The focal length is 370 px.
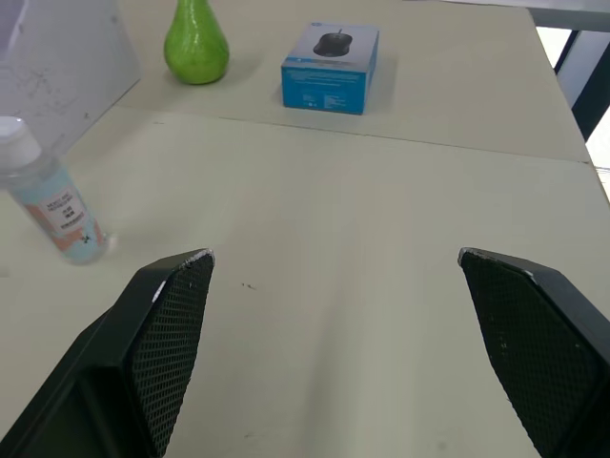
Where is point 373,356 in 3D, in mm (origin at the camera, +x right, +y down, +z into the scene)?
(38, 75, 215)

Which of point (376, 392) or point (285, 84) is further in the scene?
point (285, 84)

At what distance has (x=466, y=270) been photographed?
101 mm

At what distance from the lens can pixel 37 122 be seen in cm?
31.1

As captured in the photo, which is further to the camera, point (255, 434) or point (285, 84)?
point (285, 84)

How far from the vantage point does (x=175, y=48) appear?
1.268 feet

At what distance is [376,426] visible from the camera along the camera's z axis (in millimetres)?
190

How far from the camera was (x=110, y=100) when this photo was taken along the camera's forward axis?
0.395 meters

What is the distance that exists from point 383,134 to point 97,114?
0.289 m

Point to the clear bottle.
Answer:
(48, 204)

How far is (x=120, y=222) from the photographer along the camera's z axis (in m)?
0.285

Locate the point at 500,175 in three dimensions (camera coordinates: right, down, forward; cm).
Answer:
(16.5, -4.2, 31.6)

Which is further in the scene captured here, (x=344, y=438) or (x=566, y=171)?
(x=566, y=171)

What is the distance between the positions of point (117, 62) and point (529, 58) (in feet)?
1.564

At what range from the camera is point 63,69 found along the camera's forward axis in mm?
327

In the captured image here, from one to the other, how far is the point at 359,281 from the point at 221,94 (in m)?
0.277

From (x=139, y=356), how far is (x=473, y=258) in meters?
0.080

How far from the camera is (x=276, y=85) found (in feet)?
1.391
